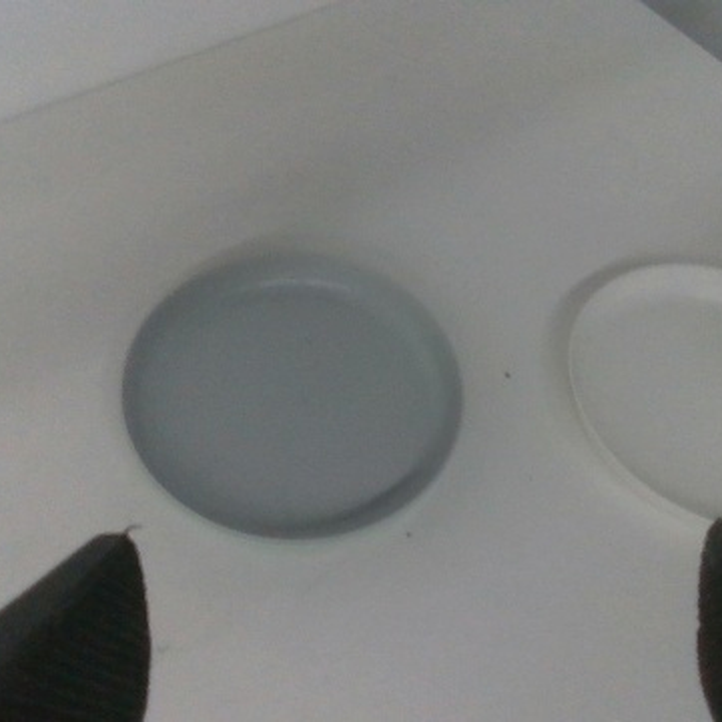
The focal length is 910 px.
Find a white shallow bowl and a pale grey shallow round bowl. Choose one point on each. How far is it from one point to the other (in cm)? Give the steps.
White shallow bowl: at (716, 392), depth ~ 57.4 cm
Pale grey shallow round bowl: at (293, 392), depth ~ 53.3 cm
Offset in the image plane ~ 26.2 cm
Depth offset = 57.4 - 53.3 = 4.1 cm
Distance = sqrt(offset in the image plane**2 + depth offset**2) = sqrt(26.2**2 + 4.1**2) = 26.5 cm
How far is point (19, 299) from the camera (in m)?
0.550
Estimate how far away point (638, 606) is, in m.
0.483
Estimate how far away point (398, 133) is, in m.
0.697
